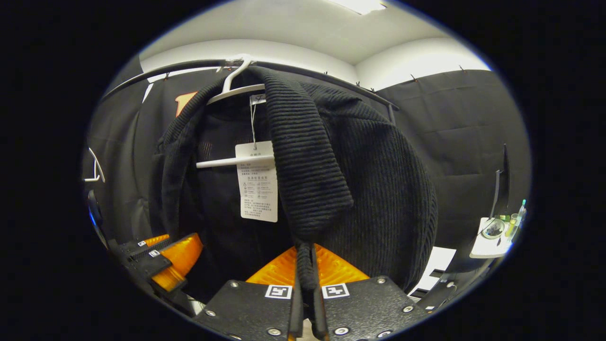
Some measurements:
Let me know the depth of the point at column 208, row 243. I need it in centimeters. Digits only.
15.5

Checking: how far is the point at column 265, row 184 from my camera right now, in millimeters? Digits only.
156

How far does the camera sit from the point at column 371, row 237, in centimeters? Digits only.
11.0

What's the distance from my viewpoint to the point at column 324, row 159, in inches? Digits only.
3.9

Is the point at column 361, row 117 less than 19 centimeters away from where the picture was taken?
Yes

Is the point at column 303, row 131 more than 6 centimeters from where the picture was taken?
Yes

